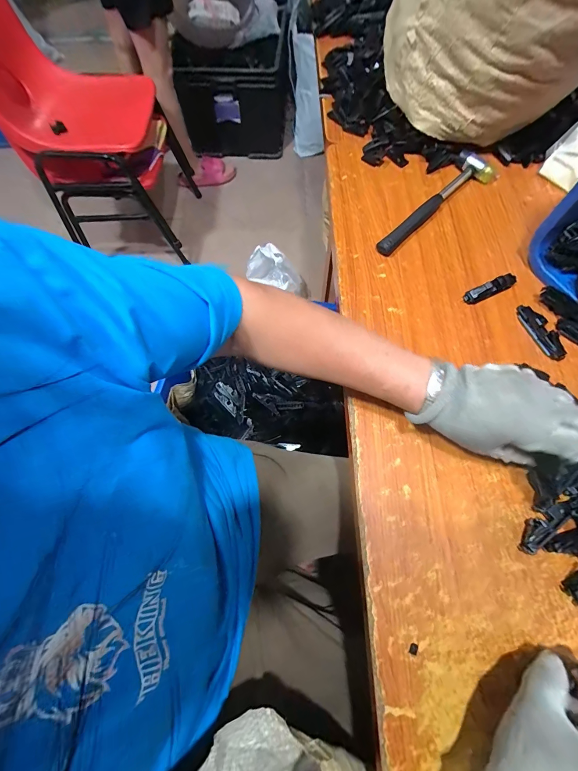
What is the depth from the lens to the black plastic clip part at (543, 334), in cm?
40.9
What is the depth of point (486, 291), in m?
0.427
